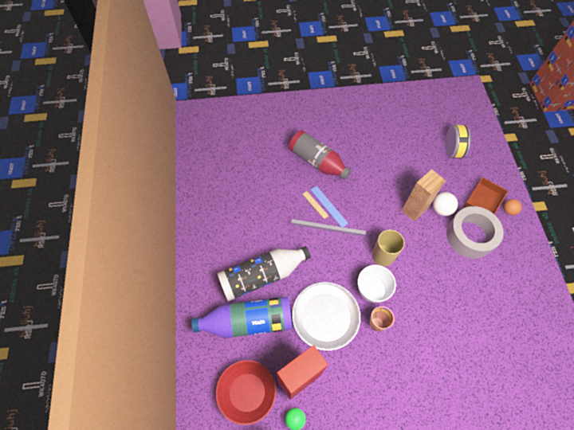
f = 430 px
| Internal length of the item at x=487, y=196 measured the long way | 8cm |
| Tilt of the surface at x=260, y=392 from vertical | 88° |
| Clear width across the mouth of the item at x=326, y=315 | 14cm |
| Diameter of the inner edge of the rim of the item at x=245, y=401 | 11cm |
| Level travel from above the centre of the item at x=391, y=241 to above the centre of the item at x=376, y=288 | 9cm |
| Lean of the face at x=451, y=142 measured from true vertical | 0° |
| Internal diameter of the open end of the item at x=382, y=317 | 4cm |
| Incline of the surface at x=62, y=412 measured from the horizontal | 0° |
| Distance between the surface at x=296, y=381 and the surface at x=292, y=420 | 15cm |
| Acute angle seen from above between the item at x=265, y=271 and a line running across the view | 24° |
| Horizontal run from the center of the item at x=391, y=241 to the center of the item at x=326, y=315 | 20cm |
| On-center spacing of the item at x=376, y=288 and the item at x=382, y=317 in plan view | 8cm |
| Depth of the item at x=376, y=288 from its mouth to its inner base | 5cm |
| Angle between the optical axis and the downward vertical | 26° |
